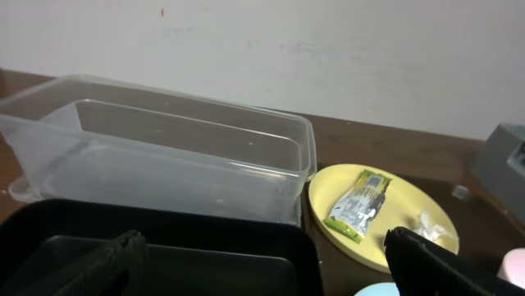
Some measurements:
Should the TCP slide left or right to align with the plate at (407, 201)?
right

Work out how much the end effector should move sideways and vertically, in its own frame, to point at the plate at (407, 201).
right by 20.3 cm and down by 16.1 cm

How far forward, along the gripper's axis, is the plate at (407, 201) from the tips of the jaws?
approximately 23.6 cm

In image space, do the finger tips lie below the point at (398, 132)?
yes

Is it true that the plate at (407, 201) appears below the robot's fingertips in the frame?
no

